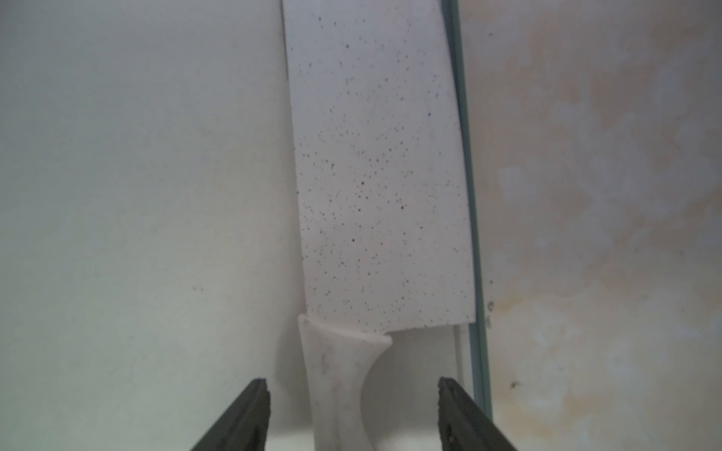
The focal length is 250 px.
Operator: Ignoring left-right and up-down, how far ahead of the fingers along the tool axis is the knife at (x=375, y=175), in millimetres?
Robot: ~39 mm
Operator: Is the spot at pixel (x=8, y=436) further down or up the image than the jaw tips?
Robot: down
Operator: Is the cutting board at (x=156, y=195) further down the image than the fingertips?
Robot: no
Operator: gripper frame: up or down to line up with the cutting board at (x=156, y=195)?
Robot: up
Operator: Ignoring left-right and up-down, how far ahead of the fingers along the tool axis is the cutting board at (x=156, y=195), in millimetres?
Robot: ~37 mm
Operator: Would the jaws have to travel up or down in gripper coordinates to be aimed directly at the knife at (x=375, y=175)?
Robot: up
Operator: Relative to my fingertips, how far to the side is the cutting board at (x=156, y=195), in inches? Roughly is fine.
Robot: 3 in to the left
